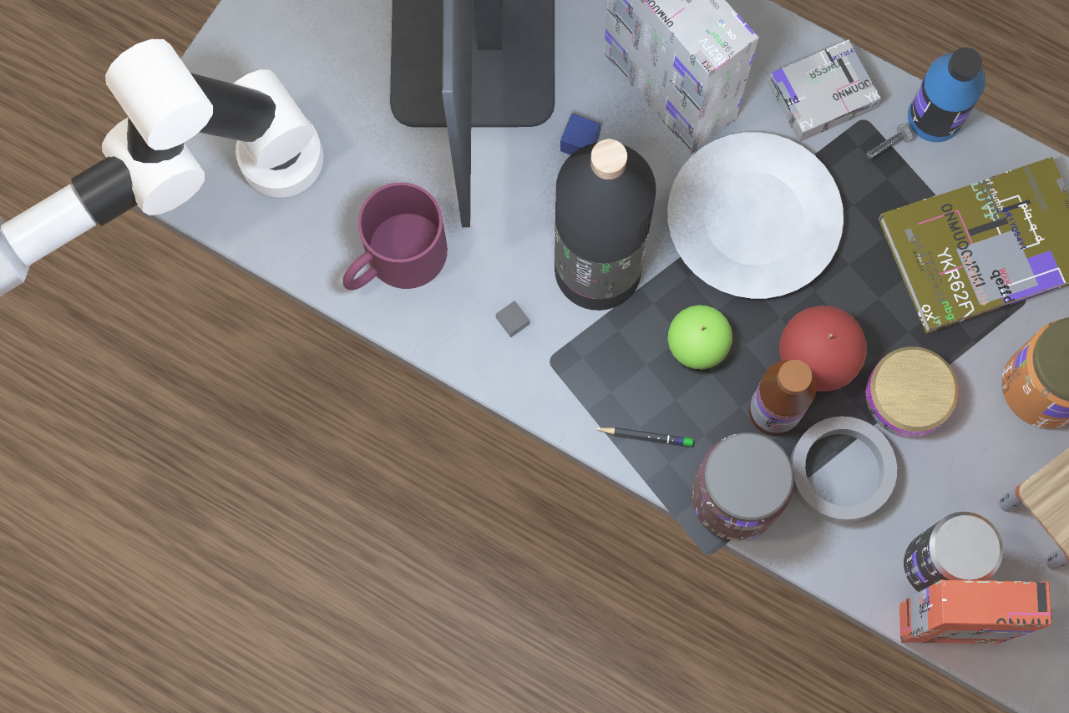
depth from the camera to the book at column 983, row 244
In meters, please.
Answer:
About 1.70 m.
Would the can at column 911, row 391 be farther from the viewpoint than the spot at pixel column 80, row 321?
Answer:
Nope.
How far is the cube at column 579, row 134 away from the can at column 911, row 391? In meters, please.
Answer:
It's about 0.42 m.
